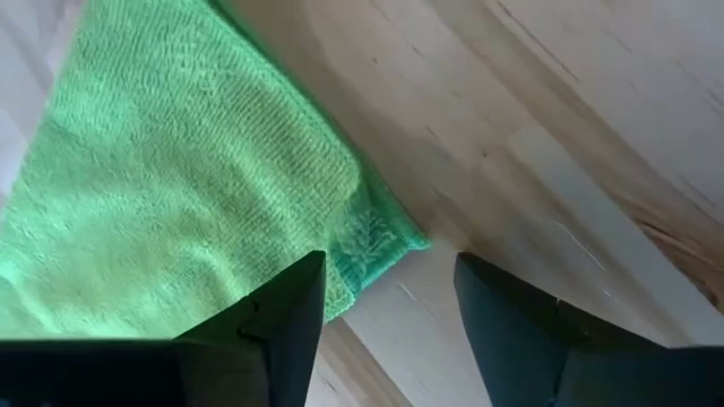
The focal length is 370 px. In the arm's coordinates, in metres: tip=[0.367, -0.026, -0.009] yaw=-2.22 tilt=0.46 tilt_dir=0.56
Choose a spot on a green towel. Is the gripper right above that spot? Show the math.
Green towel: at (195, 179)
Spot straight below the gripper: (400, 270)
Error right in the picture ≈ -0.077 m
Error up in the picture ≈ 0.025 m
Picture right, in the arm's axes = (cos(yaw), sin(yaw)) = (cos(-2.22), sin(-2.22)) = (-0.605, -0.797)
Picture up, in the arm's axes = (-sin(yaw), cos(yaw)) = (0.797, -0.605)
Move = error right · picture right + error up · picture up = -0.077 · (-0.605, -0.797) + 0.025 · (0.797, -0.605) = (0.067, 0.046) m
Goal = tip + move = (0.367, -0.026) + (0.067, 0.046) = (0.434, 0.020) m
Length of the move = √(0.067² + 0.046²) = 0.081 m
Lined up (within 0.02 m)? 0.081 ≥ 0.02, so no
